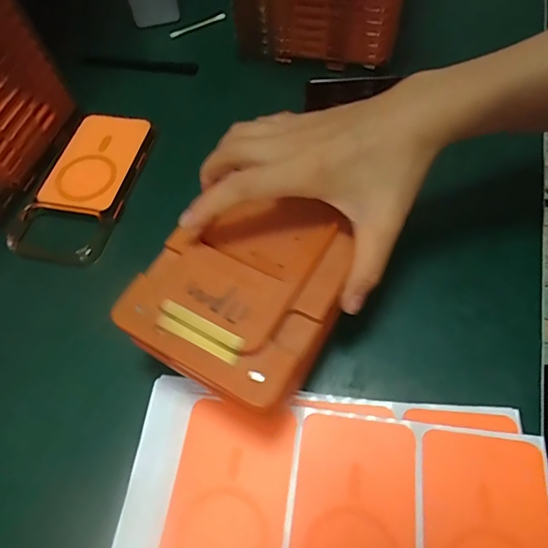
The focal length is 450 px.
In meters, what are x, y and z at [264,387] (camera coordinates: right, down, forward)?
(-0.005, 0.062, 0.245)

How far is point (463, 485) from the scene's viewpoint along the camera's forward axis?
0.865ft

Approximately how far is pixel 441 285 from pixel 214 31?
38.3cm

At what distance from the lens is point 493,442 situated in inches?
10.82

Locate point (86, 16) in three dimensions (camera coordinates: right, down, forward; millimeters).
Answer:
(-223, -307, 535)

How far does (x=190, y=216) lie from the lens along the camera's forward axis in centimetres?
27.0

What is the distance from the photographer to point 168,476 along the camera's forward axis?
10.99 inches

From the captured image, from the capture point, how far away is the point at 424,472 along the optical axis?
0.27m

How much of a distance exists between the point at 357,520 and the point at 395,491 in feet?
0.09

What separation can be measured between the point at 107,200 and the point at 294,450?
0.842ft

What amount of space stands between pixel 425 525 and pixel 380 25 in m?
0.41

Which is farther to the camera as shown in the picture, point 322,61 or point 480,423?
point 322,61

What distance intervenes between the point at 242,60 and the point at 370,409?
1.283ft

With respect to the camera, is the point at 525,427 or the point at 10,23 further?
the point at 10,23

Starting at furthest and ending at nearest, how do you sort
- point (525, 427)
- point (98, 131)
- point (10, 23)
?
point (98, 131) > point (10, 23) > point (525, 427)

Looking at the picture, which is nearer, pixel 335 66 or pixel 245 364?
pixel 245 364

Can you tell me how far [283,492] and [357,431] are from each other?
0.06 meters

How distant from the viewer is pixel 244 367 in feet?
0.81

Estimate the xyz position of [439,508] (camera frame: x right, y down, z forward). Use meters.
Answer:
(0.095, 0.135, 0.259)

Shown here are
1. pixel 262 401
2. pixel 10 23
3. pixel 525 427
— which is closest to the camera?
pixel 262 401

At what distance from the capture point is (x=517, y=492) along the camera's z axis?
26.0 centimetres

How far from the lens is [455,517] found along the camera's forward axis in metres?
0.26

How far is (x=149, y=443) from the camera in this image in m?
0.29
